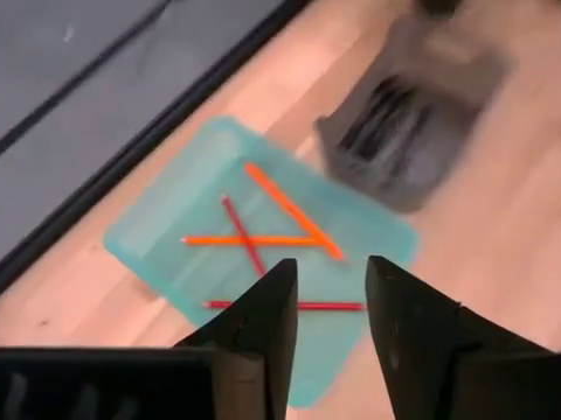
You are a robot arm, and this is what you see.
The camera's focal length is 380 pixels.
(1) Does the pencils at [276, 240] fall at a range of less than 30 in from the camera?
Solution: Yes
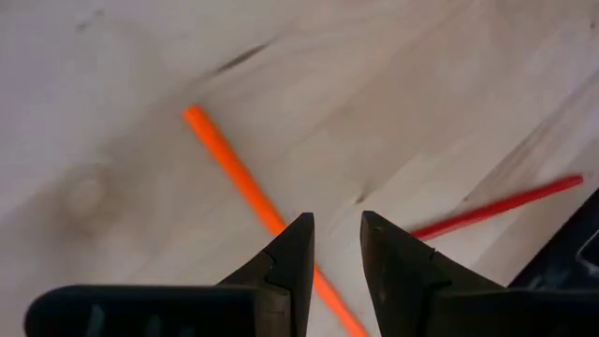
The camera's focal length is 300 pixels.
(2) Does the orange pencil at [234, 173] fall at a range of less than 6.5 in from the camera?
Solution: Yes
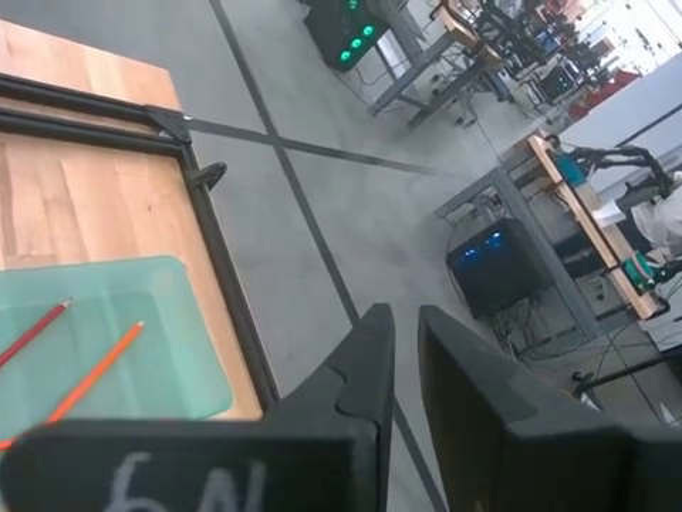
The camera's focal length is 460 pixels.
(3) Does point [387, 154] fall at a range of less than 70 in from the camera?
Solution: No
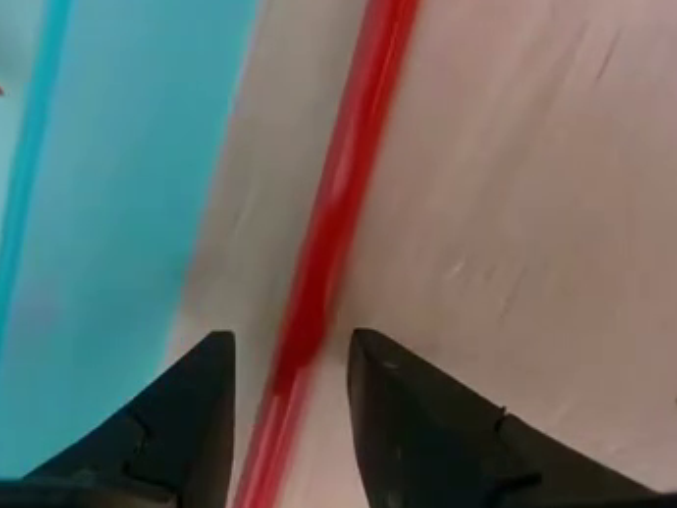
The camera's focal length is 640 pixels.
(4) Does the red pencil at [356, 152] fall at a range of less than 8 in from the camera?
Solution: Yes
